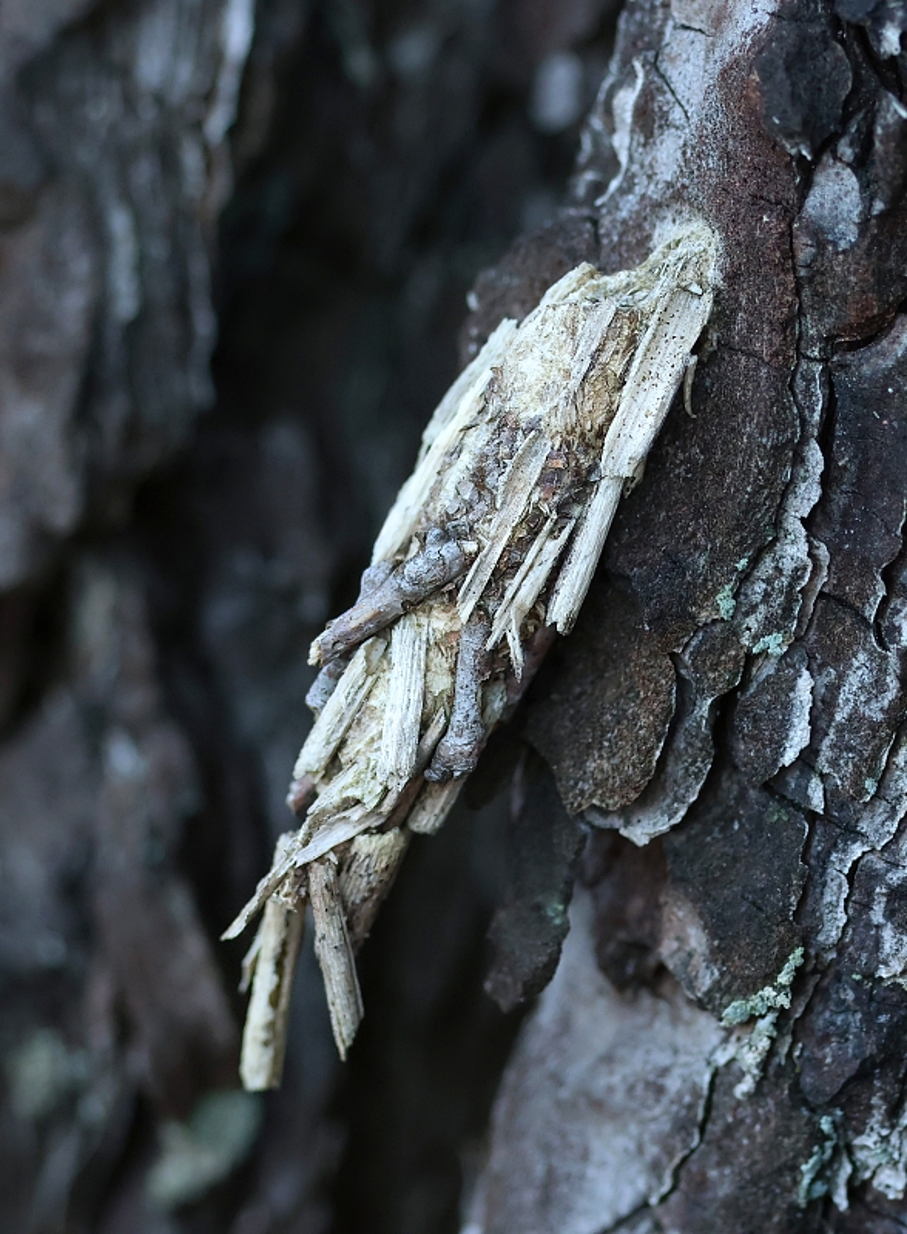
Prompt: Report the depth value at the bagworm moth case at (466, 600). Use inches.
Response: about 2.6 inches

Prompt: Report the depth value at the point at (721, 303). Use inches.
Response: about 2.6 inches

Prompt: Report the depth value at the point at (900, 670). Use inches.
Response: about 2.6 inches

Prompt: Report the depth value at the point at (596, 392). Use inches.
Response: about 2.5 inches

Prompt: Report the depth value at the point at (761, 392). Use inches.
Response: about 2.6 inches

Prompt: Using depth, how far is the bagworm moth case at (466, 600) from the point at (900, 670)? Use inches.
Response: about 0.7 inches

